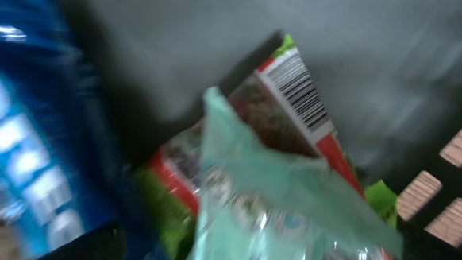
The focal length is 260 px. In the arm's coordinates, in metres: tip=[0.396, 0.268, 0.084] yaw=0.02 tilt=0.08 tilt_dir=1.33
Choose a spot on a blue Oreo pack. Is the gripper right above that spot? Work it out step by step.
Blue Oreo pack: at (67, 192)
Going straight down, the gripper lands at: (252, 214)
Gap right in the picture: about -0.075 m
Gap up in the picture: about 0.008 m
Picture right, in the arm's axes = (cos(yaw), sin(yaw)) = (cos(0.02), sin(0.02)) = (1.000, 0.020)
Picture up, in the arm's axes = (-sin(yaw), cos(yaw)) = (-0.020, 1.000)
Move = gap right * picture right + gap up * picture up = -0.075 * (1.000, 0.020) + 0.008 * (-0.020, 1.000) = (-0.075, 0.007) m
New position = tip + move = (0.396, 0.268) + (-0.075, 0.007) = (0.321, 0.275) m
Distance to move = sqrt((-0.075)^2 + 0.007^2) = 0.075 m
Lined up (within 0.02 m)? 0.075 >= 0.02, so no
